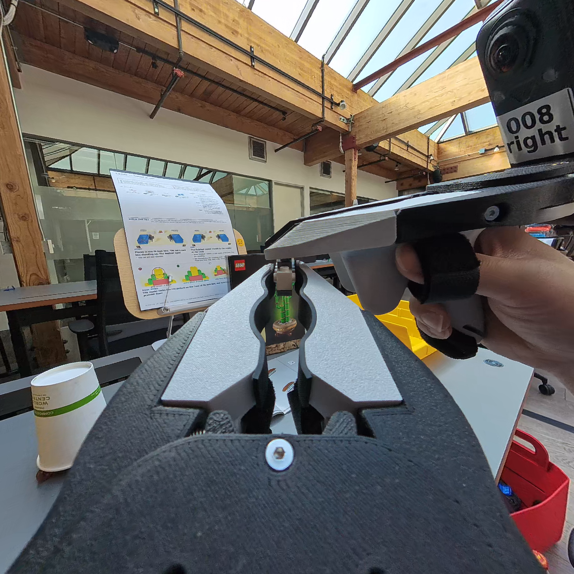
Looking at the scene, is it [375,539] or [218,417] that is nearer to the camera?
[375,539]

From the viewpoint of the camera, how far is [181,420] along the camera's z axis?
0.06 metres

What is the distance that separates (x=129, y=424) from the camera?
59 mm

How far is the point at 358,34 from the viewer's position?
408.5 cm

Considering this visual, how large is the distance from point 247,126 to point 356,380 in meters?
5.62

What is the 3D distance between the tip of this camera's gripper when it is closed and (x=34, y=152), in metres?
4.71

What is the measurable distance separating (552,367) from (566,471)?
159.8 centimetres

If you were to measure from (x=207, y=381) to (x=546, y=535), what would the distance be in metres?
1.32

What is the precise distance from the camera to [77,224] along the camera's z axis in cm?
339.7

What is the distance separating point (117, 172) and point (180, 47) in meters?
3.08

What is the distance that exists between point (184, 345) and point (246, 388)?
27 mm

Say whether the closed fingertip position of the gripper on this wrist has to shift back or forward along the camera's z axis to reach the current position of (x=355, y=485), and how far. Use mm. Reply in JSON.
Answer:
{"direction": "back", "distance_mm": 107}

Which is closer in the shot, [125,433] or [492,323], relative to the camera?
[125,433]

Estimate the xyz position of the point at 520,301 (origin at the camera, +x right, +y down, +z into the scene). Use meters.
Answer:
(0.115, 0.007, 0.119)

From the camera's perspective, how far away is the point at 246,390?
7.0 centimetres

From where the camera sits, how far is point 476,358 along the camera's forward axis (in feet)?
1.91

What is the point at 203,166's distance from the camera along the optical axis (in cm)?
422.9

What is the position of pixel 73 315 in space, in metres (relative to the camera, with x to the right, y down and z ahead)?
(-1.340, 0.177, 1.511)

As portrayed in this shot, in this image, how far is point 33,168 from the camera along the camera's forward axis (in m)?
3.14

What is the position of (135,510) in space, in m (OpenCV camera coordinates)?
(-0.027, 0.040, 0.043)

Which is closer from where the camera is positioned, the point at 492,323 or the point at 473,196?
the point at 473,196

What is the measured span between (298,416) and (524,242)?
33.0cm

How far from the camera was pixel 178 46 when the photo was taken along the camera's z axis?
103.48 inches

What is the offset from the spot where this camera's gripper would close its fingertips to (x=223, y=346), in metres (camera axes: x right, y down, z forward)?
(-0.021, 0.034, -0.072)

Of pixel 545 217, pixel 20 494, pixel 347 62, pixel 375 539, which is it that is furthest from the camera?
pixel 347 62

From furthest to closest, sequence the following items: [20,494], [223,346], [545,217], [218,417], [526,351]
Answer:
1. [20,494]
2. [526,351]
3. [545,217]
4. [223,346]
5. [218,417]

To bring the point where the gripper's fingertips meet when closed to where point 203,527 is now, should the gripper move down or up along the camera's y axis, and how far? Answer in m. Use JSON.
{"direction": "down", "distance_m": 0.055}
